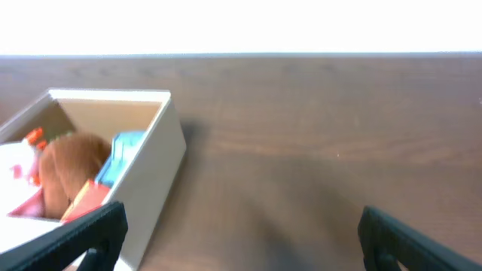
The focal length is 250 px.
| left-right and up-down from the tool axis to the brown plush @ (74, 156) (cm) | left: 18.2, then down: 6.2 |
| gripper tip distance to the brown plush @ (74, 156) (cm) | 25.0 |
